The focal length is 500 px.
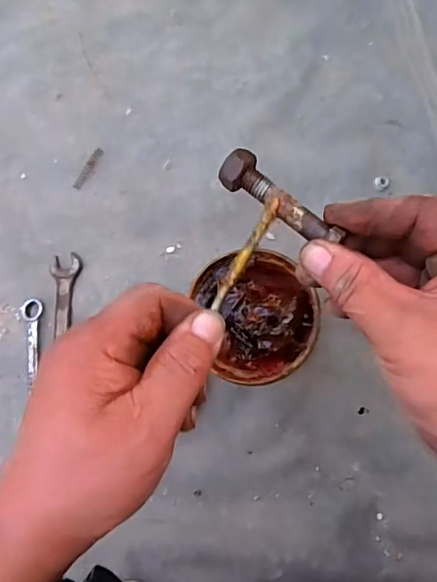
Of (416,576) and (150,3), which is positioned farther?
(150,3)

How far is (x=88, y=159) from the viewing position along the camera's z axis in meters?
0.631

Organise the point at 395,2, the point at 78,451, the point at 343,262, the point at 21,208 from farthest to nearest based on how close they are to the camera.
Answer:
the point at 21,208, the point at 395,2, the point at 343,262, the point at 78,451

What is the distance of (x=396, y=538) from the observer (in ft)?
1.726

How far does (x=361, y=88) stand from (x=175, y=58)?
0.721 ft

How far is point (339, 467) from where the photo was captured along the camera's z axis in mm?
552

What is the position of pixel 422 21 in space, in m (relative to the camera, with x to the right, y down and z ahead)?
(0.227, -0.297, 0.571)

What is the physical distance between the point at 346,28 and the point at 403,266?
0.446 m

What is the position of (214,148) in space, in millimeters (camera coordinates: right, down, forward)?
(-3, -164, 601)

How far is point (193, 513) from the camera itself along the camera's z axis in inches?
22.36

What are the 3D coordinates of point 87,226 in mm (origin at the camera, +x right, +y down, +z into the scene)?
(-157, -76, 628)

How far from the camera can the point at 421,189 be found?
1.850 ft

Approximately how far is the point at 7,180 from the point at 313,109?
1.241ft

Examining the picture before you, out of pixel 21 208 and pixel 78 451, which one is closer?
pixel 78 451

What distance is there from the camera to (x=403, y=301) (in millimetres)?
206

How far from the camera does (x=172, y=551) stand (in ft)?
1.835

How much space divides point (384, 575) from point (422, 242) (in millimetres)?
463

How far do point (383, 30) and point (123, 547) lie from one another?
25.65 inches

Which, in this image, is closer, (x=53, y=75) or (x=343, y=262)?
(x=343, y=262)

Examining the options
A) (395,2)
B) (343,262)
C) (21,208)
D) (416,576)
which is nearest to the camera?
(343,262)

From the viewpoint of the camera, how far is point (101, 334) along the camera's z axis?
8.58 inches

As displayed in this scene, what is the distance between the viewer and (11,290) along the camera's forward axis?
0.643 metres
